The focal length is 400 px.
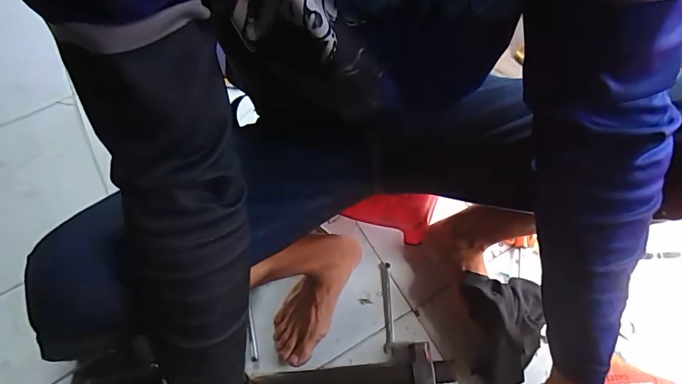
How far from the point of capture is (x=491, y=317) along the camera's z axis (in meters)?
0.572

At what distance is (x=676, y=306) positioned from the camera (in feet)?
2.228

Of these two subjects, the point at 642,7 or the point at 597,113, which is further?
the point at 597,113

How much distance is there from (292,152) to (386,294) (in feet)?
1.265

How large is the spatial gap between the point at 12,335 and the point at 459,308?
0.773 meters

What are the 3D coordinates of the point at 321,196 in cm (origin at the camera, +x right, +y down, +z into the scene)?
(-2.1, 0.5, 42.8)

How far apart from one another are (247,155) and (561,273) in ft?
0.989

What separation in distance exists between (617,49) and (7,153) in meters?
1.090

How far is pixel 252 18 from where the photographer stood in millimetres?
273

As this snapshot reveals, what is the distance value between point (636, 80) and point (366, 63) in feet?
0.599

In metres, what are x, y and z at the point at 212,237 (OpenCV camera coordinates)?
(-0.102, 0.036, 0.315)

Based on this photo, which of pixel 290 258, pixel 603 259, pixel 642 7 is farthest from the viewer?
pixel 290 258

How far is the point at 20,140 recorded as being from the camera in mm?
880

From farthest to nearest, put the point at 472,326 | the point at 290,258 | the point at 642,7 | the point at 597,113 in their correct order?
the point at 472,326 → the point at 290,258 → the point at 597,113 → the point at 642,7

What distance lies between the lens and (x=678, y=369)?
0.614 meters

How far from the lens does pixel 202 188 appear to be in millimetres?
300

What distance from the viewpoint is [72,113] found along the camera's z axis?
0.893m

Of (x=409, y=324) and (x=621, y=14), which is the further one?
(x=409, y=324)

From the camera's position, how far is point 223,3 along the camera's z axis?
0.255m

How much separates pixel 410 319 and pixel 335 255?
17.5cm

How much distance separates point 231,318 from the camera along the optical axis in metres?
0.340

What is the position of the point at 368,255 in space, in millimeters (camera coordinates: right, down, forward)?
(50, 114, 716)

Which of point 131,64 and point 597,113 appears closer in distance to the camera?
point 131,64
